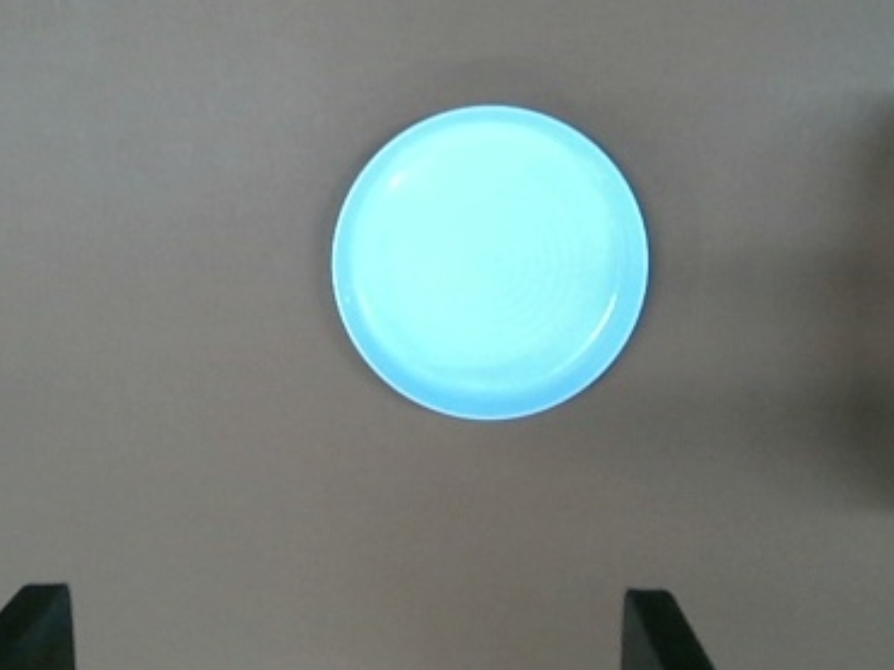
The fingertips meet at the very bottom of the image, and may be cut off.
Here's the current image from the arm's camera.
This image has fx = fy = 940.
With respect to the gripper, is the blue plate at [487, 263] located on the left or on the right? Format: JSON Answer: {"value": "right"}
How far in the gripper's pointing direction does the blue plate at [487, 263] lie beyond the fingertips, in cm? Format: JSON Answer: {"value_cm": 40.0}
